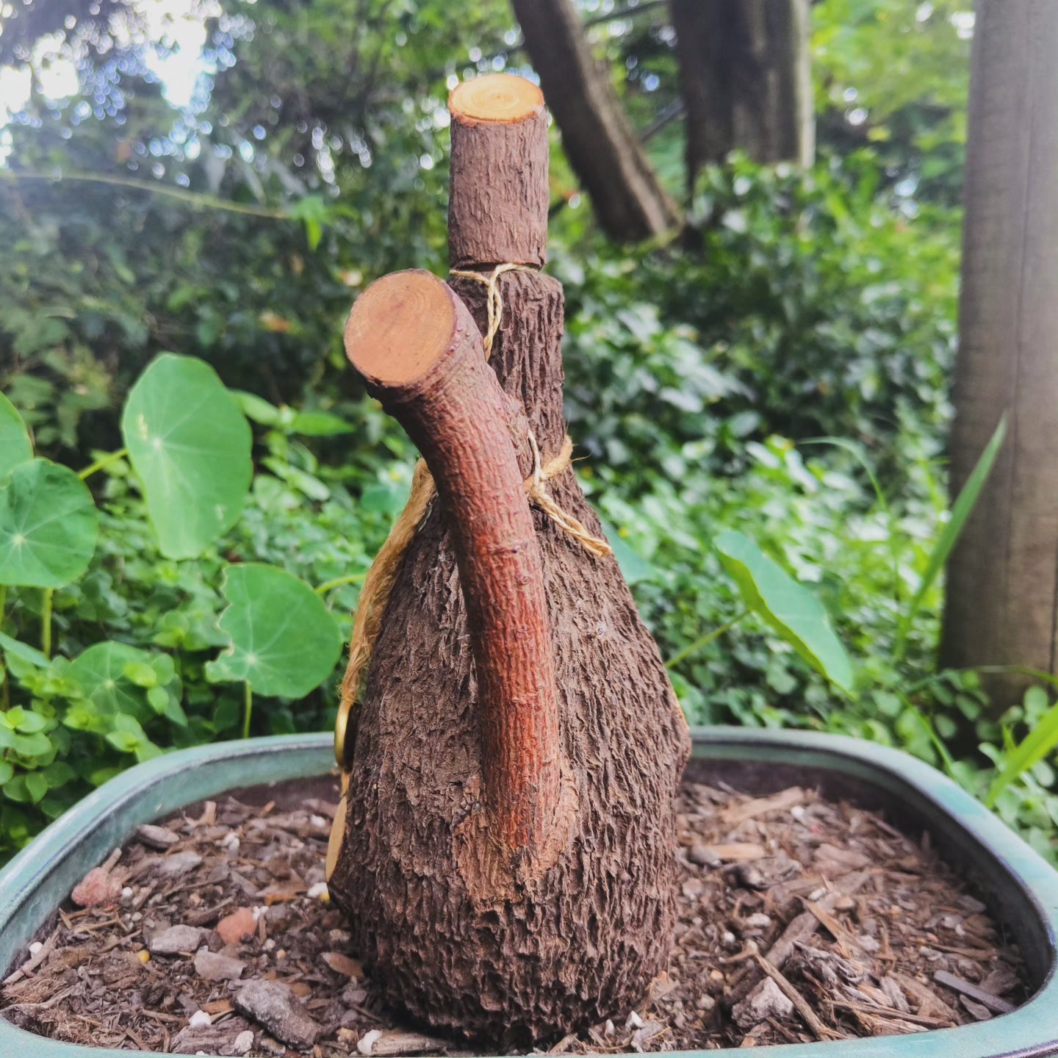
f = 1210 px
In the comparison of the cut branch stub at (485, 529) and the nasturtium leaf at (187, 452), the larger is the cut branch stub.
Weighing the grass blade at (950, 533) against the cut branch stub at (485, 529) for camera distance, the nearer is the cut branch stub.
